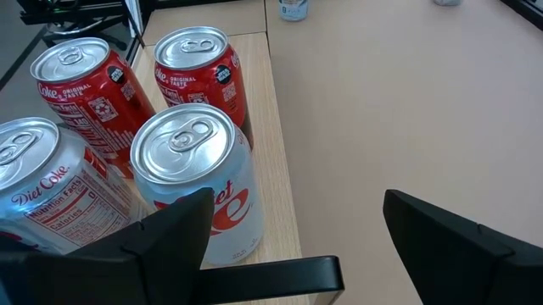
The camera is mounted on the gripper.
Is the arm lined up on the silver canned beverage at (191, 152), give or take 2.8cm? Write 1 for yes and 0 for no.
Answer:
0
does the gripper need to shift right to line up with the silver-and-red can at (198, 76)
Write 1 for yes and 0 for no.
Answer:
0
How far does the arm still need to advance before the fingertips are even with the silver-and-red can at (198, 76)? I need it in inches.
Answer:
~4.5in.
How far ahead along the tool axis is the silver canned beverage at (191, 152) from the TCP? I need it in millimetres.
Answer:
~43mm.
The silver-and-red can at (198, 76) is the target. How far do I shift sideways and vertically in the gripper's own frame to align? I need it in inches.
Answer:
Left 2.6in, up 1.5in.
